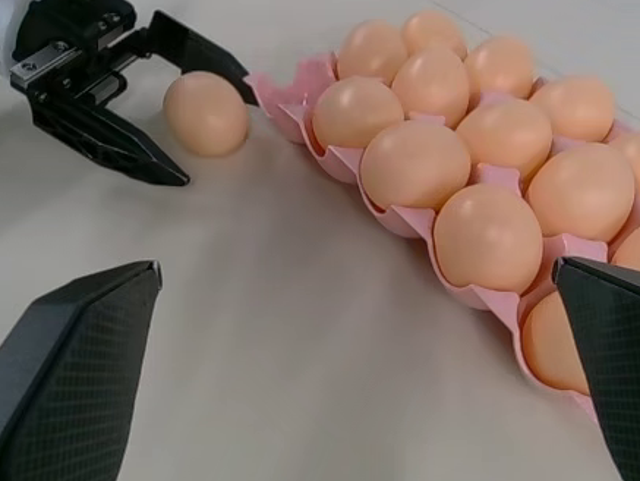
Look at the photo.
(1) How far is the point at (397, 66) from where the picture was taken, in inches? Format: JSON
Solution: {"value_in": 11.9}
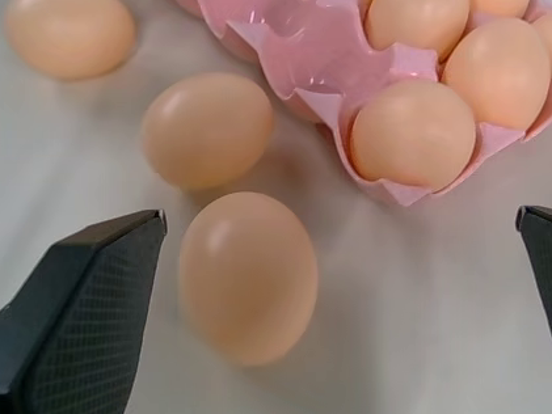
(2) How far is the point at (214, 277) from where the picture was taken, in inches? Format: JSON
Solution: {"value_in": 5.2}
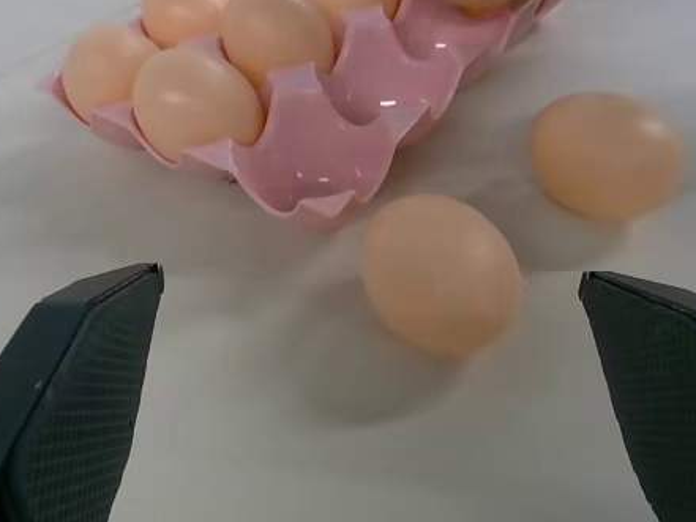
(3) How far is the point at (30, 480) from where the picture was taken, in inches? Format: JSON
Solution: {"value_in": 2.3}
